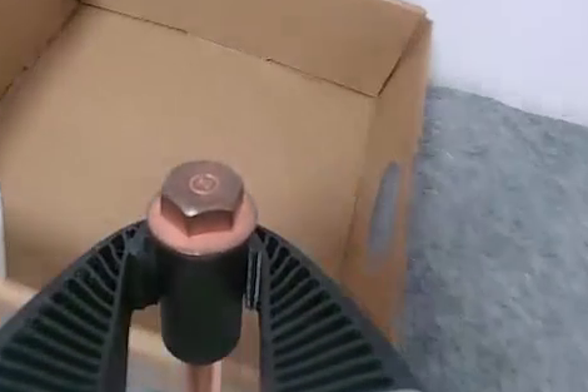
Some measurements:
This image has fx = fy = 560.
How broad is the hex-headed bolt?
1.7cm
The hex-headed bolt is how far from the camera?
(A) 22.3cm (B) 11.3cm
B
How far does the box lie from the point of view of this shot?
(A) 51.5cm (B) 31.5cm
B
